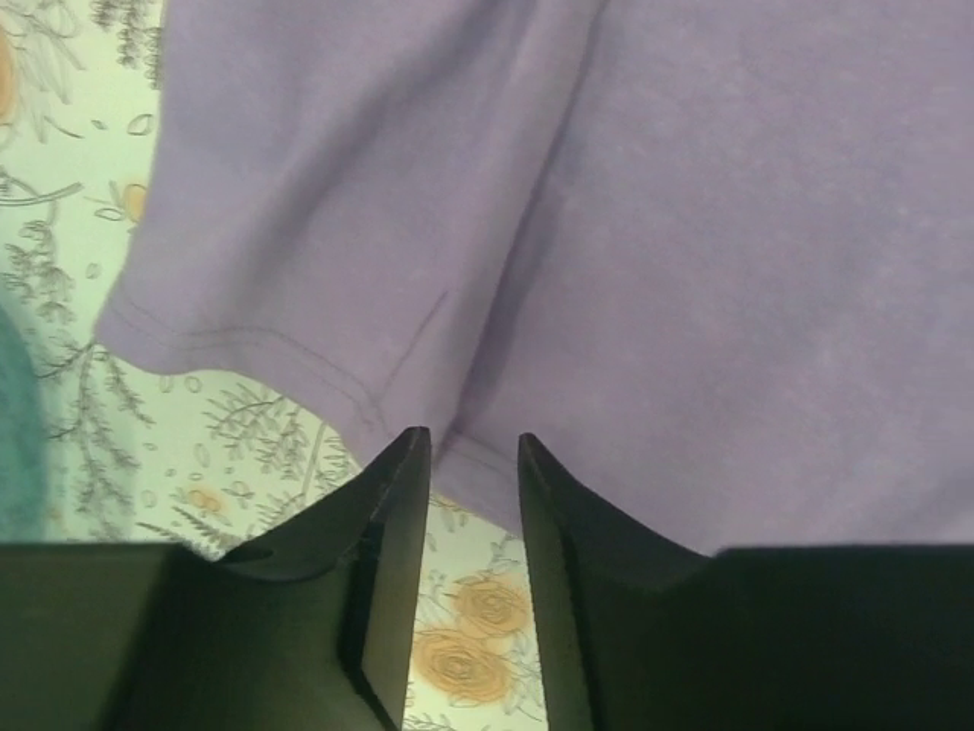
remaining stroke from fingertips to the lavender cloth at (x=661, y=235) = 34 millimeters
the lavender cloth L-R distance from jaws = right: 46 millimeters
